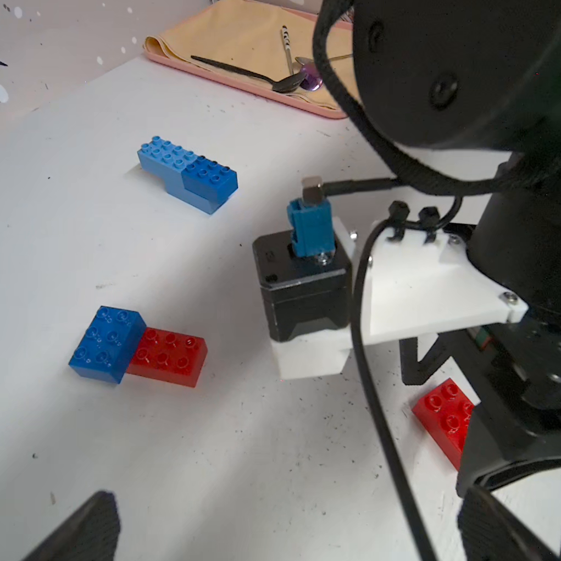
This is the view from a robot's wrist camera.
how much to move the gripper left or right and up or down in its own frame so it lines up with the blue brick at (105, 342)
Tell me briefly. Shift 131mm left and 63mm down.
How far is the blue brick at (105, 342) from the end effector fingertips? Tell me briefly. Looks like 220mm.
